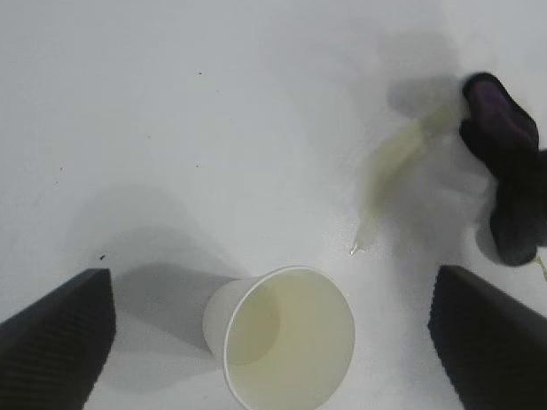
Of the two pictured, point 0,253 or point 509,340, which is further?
point 0,253

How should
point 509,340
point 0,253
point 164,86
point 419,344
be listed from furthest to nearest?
point 419,344 → point 164,86 → point 0,253 → point 509,340

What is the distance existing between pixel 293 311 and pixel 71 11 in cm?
23.3

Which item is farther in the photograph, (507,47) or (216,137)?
(507,47)

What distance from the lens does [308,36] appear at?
1.144 feet

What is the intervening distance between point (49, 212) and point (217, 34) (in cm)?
16.2

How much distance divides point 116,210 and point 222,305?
0.090 meters

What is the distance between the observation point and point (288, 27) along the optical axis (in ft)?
1.124

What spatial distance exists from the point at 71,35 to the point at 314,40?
17.1 centimetres

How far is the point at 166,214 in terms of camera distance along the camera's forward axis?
295mm

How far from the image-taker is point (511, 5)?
433mm

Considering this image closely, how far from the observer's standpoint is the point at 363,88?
36.4 cm

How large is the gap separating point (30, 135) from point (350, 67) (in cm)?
23.3

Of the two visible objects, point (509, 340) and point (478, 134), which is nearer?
point (509, 340)

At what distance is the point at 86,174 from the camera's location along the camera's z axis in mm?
279

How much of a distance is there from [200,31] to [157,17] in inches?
1.17

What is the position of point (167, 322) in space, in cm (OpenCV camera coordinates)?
(-6.6, 7.3, 29.0)

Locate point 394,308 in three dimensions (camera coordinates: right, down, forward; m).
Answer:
(0.093, 0.080, 0.358)

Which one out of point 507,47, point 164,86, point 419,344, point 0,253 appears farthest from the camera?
point 507,47

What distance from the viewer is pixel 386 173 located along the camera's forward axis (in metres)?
0.366

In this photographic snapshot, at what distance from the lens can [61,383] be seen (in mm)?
98

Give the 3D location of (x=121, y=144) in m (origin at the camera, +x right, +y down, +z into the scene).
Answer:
(-0.096, -0.038, 0.288)

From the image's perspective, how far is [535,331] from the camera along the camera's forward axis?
0.087 meters
